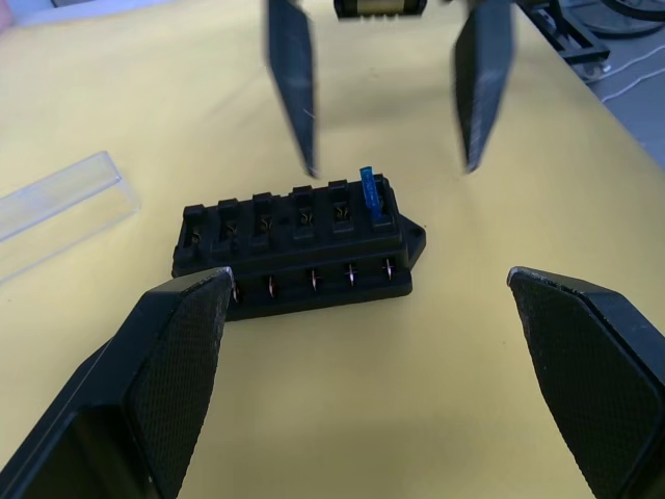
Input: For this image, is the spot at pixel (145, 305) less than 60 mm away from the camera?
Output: no
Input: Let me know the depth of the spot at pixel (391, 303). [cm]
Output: 16.4
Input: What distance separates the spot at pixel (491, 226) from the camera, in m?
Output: 0.178
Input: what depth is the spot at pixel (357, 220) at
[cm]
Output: 15.5
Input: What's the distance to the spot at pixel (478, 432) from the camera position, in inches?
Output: 4.9
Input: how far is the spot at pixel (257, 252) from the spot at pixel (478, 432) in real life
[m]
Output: 0.096
